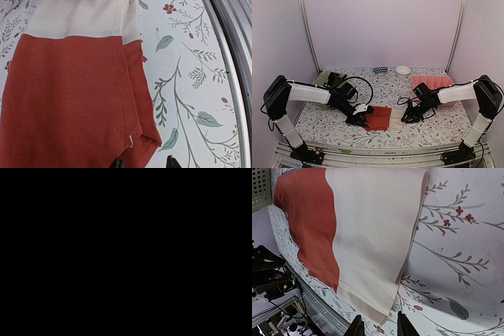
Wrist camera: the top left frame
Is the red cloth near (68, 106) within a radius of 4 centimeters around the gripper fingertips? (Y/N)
N
